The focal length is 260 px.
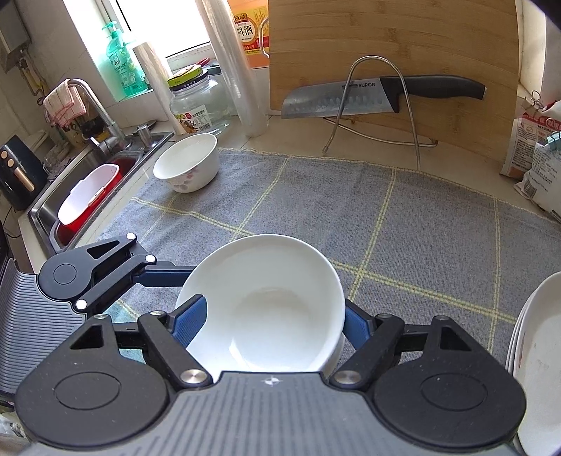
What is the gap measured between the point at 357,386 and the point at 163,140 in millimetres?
634

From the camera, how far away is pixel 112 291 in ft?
0.471

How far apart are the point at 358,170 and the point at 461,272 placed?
18.6cm

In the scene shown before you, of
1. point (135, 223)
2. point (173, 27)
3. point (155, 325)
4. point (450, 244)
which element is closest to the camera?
point (155, 325)

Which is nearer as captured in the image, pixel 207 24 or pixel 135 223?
pixel 207 24

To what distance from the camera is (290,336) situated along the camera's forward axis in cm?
14.5

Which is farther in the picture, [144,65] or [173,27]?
[173,27]

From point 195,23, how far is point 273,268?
0.722 m

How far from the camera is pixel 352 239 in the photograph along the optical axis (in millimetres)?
269

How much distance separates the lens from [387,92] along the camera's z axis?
10.04 inches

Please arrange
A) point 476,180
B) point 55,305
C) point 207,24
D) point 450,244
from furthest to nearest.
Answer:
point 207,24 > point 476,180 > point 450,244 > point 55,305

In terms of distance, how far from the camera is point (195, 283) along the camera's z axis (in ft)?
0.511

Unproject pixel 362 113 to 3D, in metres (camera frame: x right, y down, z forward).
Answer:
(0.119, -0.164, 0.298)

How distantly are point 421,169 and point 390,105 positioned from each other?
0.096 meters

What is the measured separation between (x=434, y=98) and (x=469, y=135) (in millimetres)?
62

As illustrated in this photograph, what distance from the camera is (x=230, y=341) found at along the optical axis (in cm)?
15.2

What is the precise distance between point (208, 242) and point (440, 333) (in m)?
0.284

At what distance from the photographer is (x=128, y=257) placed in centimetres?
17.6

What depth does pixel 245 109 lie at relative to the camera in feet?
1.362

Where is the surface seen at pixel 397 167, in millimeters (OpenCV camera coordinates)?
(169, -96, 311)

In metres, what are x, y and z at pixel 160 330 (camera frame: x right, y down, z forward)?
(-0.036, 0.030, 0.076)

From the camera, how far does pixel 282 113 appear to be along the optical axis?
0.377 metres
